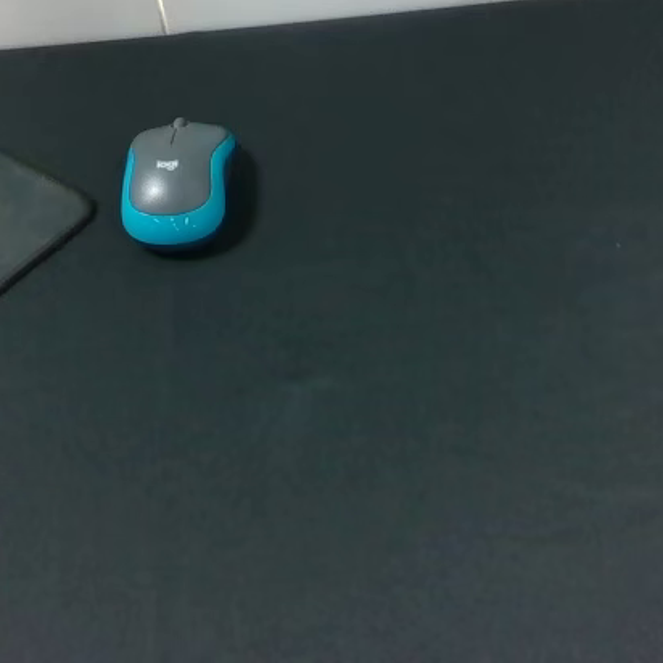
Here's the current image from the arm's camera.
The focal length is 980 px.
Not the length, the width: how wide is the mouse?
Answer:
My estimate is 5.5 cm.
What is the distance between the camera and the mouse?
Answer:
I'd say 50.2 cm.
